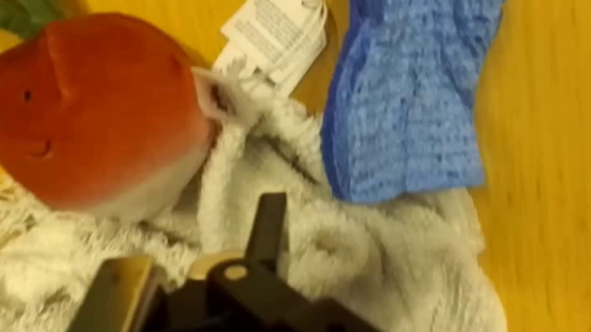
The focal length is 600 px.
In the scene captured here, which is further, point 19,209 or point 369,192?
point 19,209

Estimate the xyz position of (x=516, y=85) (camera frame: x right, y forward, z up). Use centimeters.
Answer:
(9.0, 23.7, 3.3)

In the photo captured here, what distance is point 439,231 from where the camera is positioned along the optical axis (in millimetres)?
255

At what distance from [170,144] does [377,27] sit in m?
0.088

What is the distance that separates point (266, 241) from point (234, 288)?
0.020 m

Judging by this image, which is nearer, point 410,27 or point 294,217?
point 410,27

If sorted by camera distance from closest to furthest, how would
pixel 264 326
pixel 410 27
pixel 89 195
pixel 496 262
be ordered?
pixel 264 326 → pixel 410 27 → pixel 89 195 → pixel 496 262

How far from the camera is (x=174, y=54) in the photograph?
0.229 m

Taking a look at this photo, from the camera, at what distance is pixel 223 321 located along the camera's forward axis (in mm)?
111

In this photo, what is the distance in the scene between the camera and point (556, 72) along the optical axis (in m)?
0.233

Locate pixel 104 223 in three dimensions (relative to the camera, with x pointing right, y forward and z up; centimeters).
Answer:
(-8.3, 27.1, -2.5)

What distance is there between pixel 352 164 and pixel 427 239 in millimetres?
61

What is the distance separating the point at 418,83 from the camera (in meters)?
0.215

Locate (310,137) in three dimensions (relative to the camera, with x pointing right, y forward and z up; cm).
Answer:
(0.6, 24.3, 1.2)

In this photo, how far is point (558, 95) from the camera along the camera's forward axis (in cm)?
23.7

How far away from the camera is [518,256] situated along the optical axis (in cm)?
27.5

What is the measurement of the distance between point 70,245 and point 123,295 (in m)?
0.185

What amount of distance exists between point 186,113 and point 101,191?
0.137ft

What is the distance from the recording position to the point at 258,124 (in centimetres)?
24.5

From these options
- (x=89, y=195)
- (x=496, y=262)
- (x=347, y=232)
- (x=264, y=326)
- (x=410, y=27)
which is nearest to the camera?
(x=264, y=326)

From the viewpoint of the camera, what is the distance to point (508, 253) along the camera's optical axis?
27.5cm

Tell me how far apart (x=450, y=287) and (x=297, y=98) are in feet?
0.351

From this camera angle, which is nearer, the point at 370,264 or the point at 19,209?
the point at 370,264
